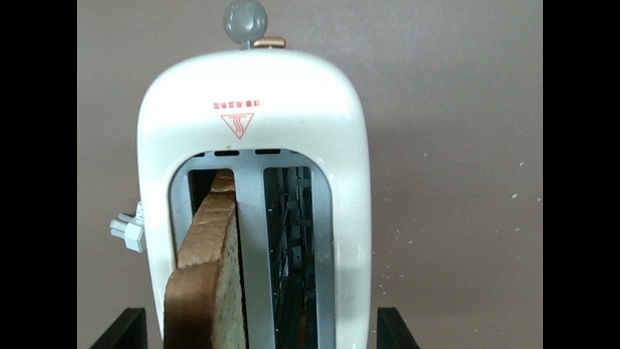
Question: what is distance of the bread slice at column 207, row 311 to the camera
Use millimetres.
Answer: 152 mm.

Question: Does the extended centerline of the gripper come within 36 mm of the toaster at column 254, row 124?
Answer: No.

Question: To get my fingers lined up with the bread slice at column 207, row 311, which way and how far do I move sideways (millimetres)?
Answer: 21 mm to the left.

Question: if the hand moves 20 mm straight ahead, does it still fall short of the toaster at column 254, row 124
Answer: Yes.

